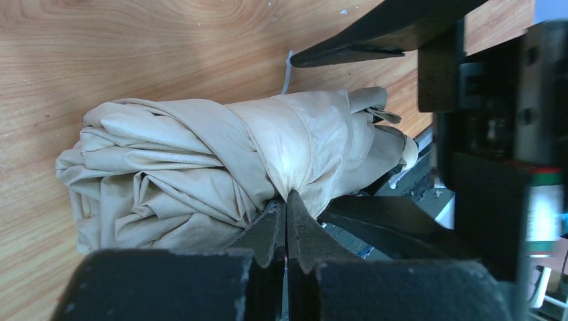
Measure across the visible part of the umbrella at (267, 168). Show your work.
Actual span ≈ 18.5 cm
Edge pixels: (58, 178), (415, 161)
Span in the image = √((415 − 58)² + (178 − 161)²) = 357 px
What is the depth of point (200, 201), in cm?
10.9
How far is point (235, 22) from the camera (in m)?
0.159
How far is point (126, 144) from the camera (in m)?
0.104
